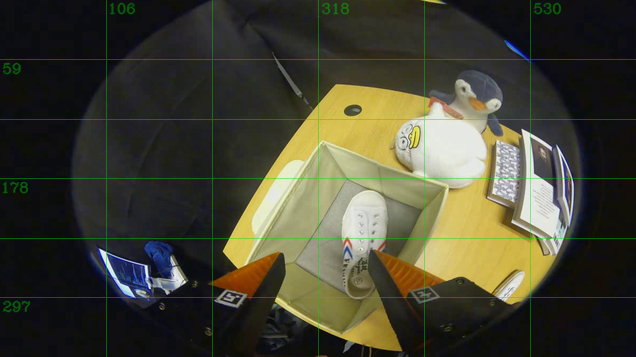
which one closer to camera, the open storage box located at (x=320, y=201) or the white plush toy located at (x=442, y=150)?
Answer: I'd say the white plush toy.
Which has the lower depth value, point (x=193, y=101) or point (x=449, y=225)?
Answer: I'd say point (x=449, y=225).
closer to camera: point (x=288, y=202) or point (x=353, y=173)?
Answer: That's point (x=288, y=202).
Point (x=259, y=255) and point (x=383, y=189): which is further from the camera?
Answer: Point (x=383, y=189) is more distant.
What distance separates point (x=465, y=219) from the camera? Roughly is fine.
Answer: It's roughly 252 millimeters from the lens.
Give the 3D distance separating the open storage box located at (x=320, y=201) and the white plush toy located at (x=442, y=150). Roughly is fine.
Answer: About 254 millimeters, straight-line.
